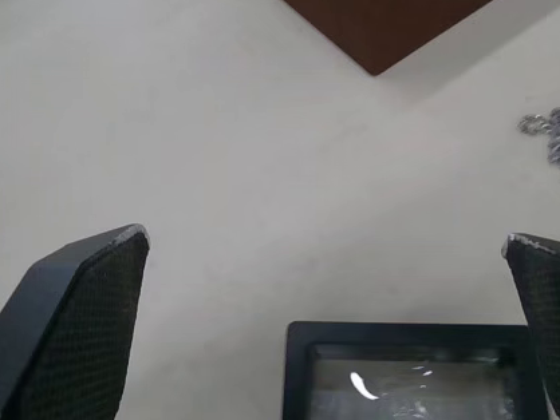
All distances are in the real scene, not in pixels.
Q: What distance separates the point at 137,292 from the point at 231,377? Reply in plain English.
A: Best guess: 69 mm.
Q: Could you work out the distance between the point at 394,388 and the point at 468,28? Reply in plain English.
A: That's roughly 149 mm.
Q: how far is the point at 50,363 from the point at 256,372 in real life
Reply in plain English.
A: Roughly 101 mm in a straight line.
Q: Which is farther away in this picture, the point at 394,388 or the point at 468,28? Reply in plain English.
A: My answer is the point at 468,28.
Q: Figure out whether the point at 256,372 or the point at 50,363 is nearer the camera. Reply in plain English.
A: The point at 50,363 is closer.
